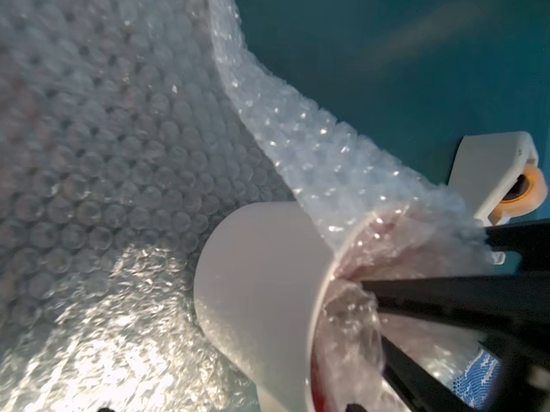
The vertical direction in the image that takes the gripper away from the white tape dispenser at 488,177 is down.
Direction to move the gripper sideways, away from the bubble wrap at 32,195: right.
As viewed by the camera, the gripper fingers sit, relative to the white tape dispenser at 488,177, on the left.
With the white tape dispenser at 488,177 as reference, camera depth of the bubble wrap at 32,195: closer.
